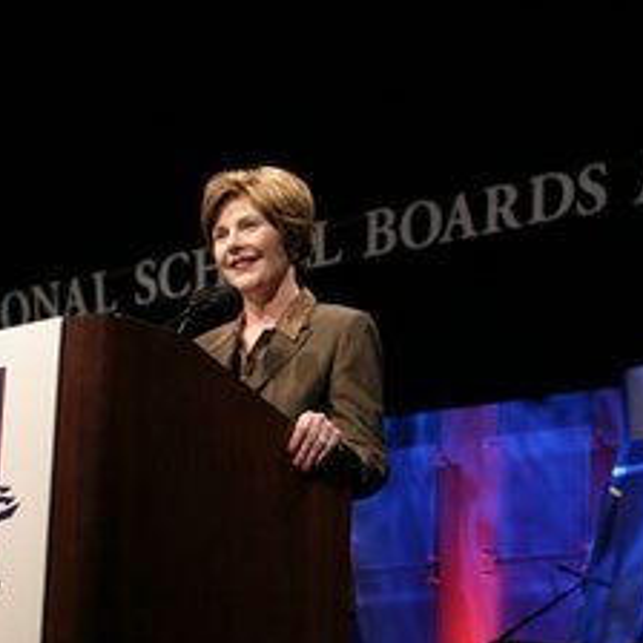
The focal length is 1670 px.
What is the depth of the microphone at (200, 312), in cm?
238.1
